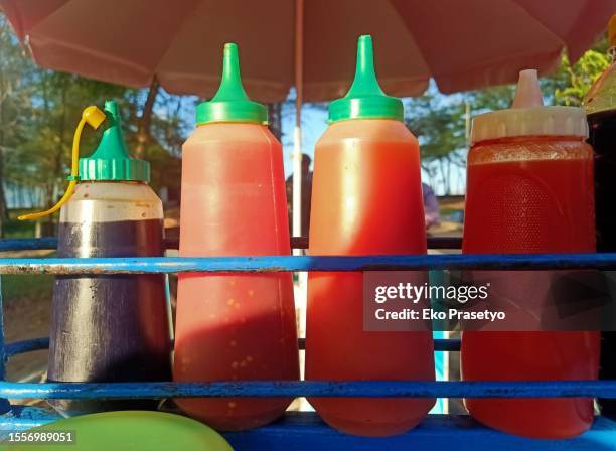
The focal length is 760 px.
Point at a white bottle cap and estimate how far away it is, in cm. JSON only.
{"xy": [529, 116], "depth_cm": 43.3}
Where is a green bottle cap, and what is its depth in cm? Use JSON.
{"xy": [365, 92], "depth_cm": 45.1}
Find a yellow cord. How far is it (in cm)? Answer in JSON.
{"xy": [94, 123], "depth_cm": 46.8}
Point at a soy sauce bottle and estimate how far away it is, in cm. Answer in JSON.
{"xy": [108, 303], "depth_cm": 45.2}
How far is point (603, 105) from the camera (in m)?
0.471
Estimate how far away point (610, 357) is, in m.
0.461
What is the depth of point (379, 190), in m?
0.441
